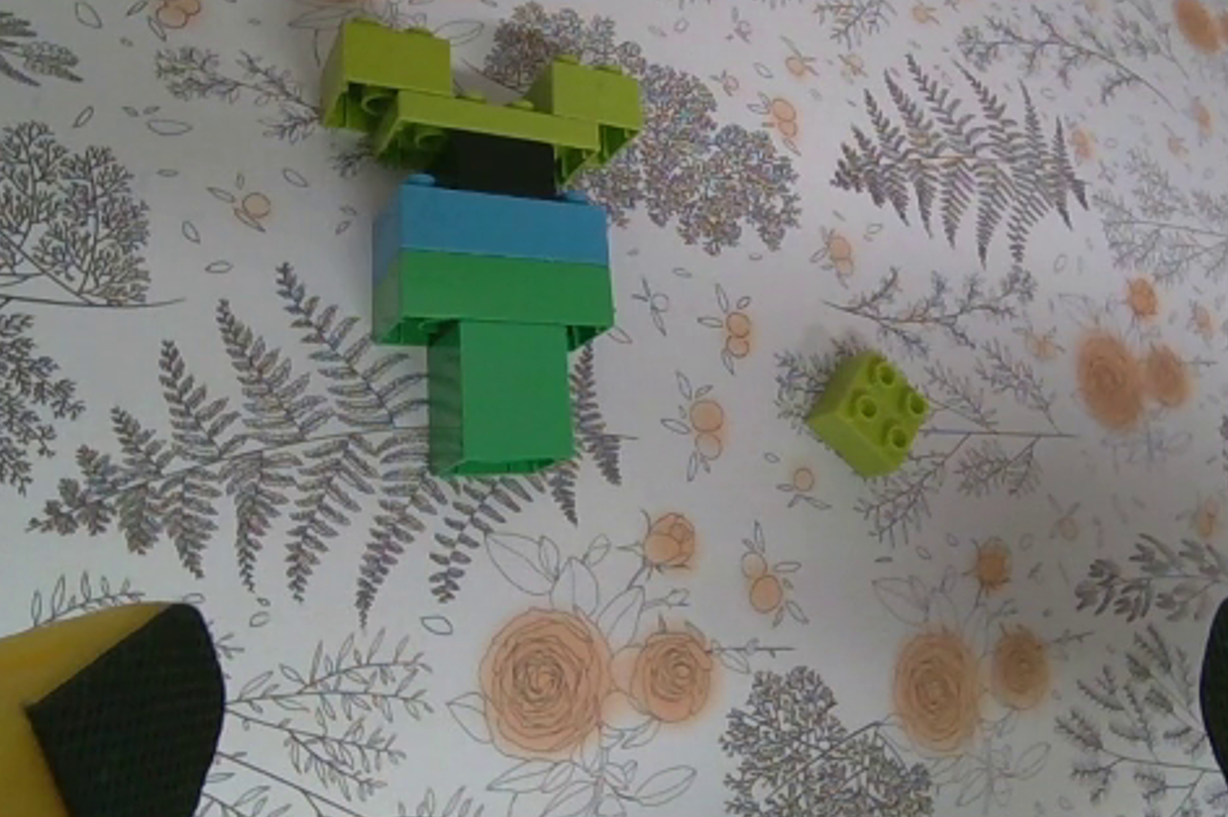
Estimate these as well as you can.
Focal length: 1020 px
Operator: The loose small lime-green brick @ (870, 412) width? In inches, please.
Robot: 1.5
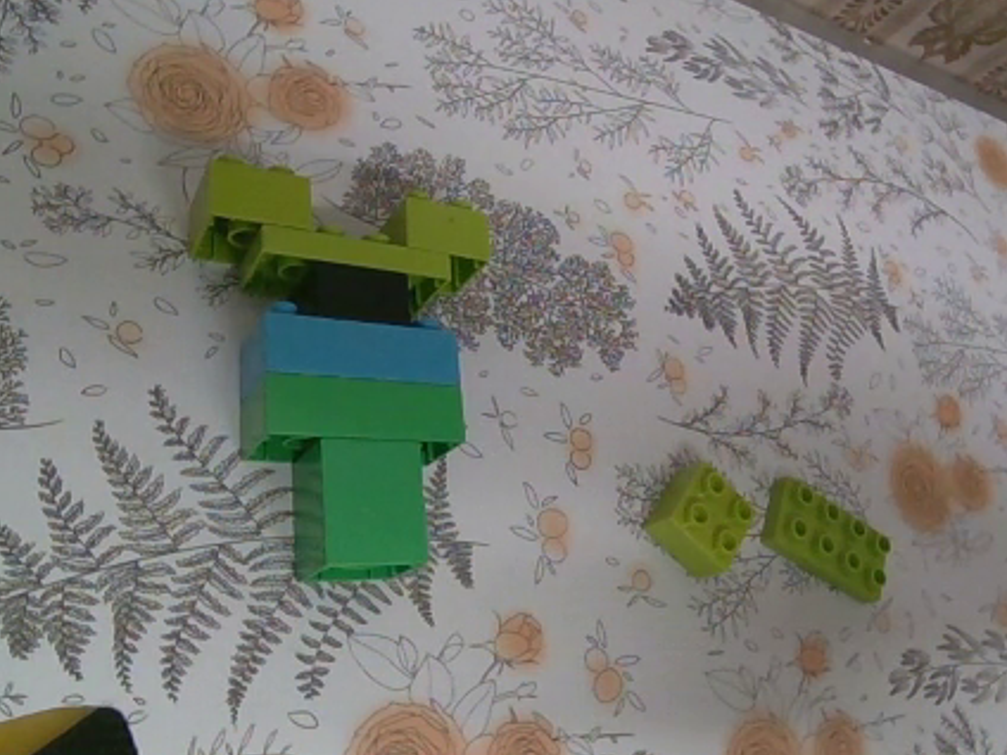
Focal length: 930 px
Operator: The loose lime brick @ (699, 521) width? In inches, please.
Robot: 1.4
